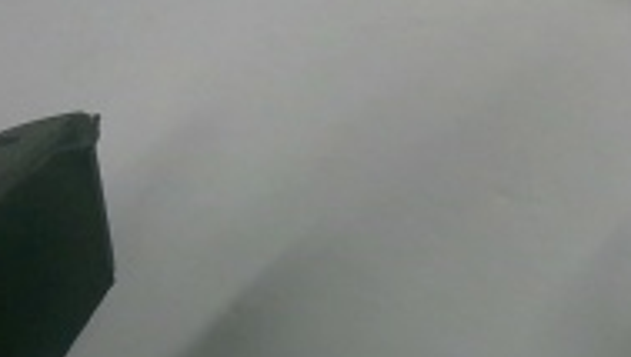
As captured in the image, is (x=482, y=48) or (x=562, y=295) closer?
(x=562, y=295)

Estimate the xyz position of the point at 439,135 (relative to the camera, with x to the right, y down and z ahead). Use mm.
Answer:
(23, -8, 134)

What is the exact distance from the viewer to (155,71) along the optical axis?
5.83 inches

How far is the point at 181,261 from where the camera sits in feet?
0.421

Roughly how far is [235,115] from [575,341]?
74 millimetres

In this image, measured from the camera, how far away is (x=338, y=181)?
133 mm

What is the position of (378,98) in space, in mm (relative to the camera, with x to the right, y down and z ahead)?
(13, -15, 140)

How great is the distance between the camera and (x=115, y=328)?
12.4cm

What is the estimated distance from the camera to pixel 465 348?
0.116 m

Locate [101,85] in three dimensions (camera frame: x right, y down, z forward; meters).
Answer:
(-0.041, -0.018, 0.148)

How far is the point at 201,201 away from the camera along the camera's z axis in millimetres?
133

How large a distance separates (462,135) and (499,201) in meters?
0.015

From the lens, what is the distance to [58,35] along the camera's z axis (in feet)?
0.509

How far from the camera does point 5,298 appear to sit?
0.074 meters

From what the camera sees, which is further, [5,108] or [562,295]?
[5,108]

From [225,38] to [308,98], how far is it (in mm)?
23

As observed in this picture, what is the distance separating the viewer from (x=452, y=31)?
0.146 meters

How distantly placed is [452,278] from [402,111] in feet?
0.113

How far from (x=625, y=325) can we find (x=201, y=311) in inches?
2.77
